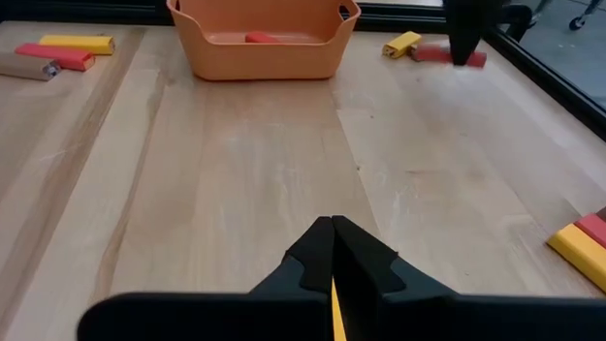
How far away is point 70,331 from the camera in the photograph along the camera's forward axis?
17.5cm

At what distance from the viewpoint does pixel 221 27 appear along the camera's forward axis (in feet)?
1.407

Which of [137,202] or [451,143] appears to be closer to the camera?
[137,202]

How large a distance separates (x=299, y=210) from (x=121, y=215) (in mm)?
132

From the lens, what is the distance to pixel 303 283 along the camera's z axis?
0.198 feet

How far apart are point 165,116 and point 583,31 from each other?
4048mm

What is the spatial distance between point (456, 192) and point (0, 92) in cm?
45.4

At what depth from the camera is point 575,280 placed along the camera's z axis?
22.5 centimetres

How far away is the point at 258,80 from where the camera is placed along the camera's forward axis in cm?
37.2

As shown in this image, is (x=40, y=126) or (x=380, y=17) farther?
(x=380, y=17)

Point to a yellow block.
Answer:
[337, 321]

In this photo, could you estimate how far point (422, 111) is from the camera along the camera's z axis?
35.8 cm

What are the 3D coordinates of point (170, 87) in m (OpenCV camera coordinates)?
(-0.147, -0.092, 0.348)

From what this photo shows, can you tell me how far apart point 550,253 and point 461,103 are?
7.89 inches

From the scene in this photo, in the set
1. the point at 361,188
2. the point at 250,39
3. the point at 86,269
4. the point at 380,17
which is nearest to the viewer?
the point at 86,269

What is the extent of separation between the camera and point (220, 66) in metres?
0.341

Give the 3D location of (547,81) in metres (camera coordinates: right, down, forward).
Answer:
(0.325, -0.118, 0.415)

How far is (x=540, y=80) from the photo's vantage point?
424 mm
